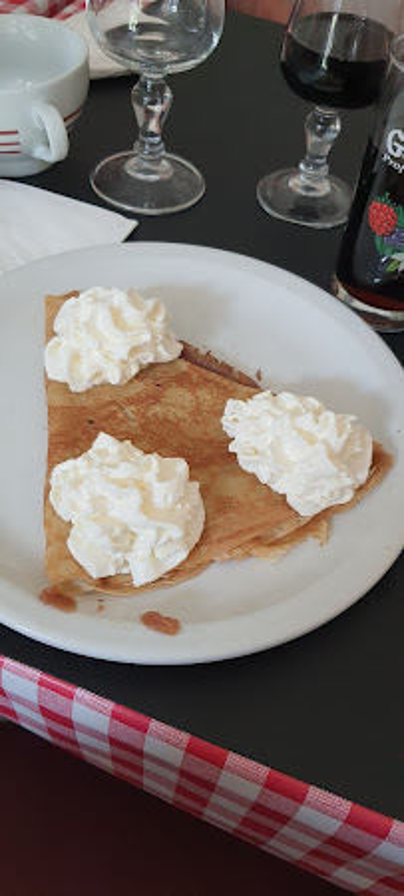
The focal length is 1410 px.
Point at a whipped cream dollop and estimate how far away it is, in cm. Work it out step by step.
Location: (128, 510)
Endpoints: (54, 468), (194, 546)
Apparent size = √((194 − 54)² + (546 − 468)²) = 160 px
True size ≈ 8.0 cm
Depth = focal length × true size ÷ apparent size = 1410 × 8.0 ÷ 160 = 70.5 cm
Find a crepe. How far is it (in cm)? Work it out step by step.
Location: (176, 433)
Endpoints: (48, 397), (323, 536)
Apparent size = √((323 − 48)² + (536 − 397)²) = 308 px
True size ≈ 16.8 cm
Depth = focal length × true size ÷ apparent size = 1410 × 16.8 ÷ 308 = 76.9 cm
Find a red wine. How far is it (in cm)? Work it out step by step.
Location: (337, 60)
Endpoints: (281, 60), (387, 58)
Apparent size = √((387 − 281)² + (60 − 58)²) = 106 px
True size ≈ 6.5 cm
Depth = focal length × true size ÷ apparent size = 1410 × 6.5 ÷ 106 = 86.5 cm
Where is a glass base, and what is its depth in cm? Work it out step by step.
Location: (148, 184)
Endpoints: (90, 178), (203, 188)
Apparent size = √((203 − 90)² + (188 − 178)²) = 113 px
True size ≈ 7.7 cm
Depth = focal length × true size ÷ apparent size = 1410 × 7.7 ÷ 113 = 96.1 cm
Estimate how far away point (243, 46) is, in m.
1.099
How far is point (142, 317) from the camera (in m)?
0.791
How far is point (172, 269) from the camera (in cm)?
85.7
